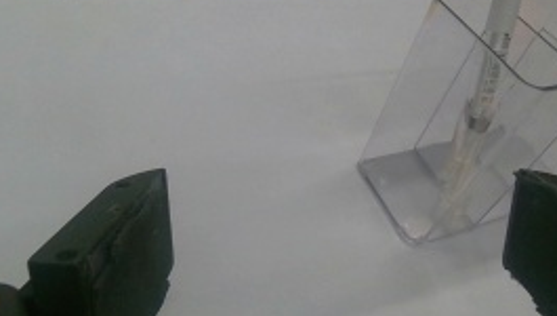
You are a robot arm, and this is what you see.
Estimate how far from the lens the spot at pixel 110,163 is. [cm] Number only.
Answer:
22.4
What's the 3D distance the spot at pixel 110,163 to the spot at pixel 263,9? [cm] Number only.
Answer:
18.2
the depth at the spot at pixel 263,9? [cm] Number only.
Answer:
34.8
